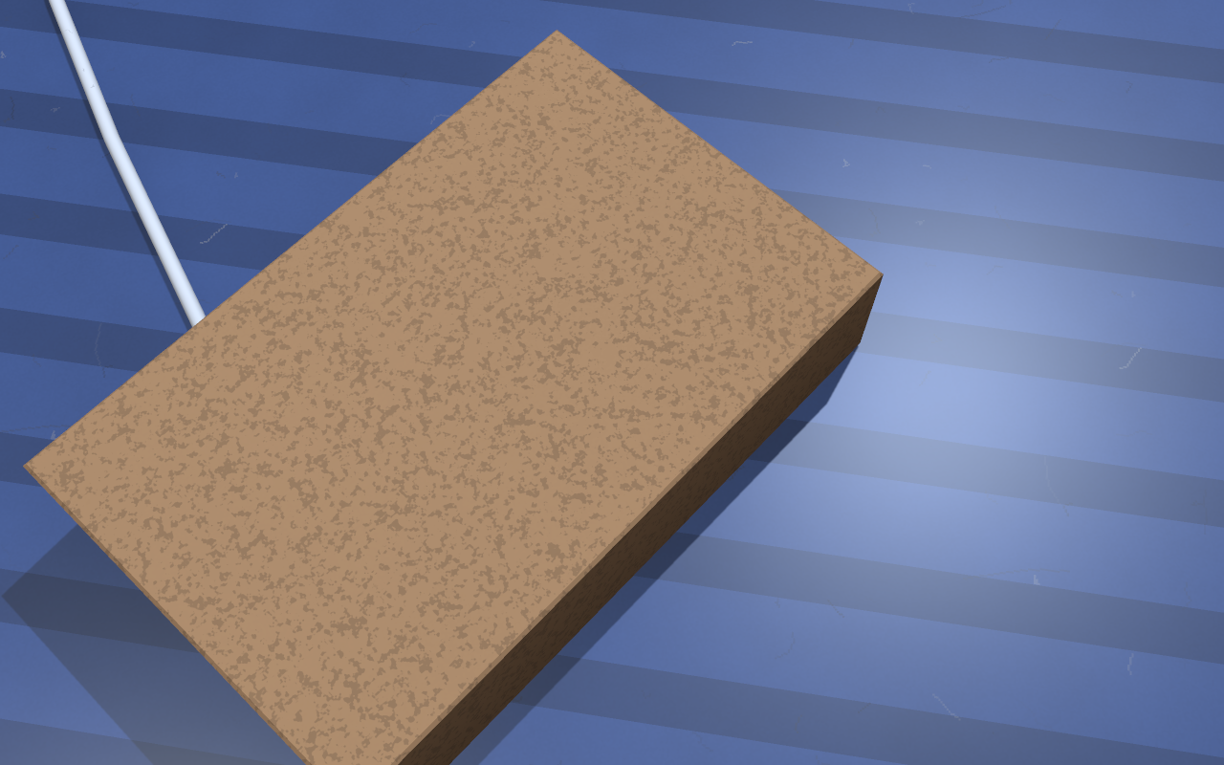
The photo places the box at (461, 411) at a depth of 29.6 centimetres.
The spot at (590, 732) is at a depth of 30.0 centimetres.
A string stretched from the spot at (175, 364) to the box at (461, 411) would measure 6.4 centimetres.
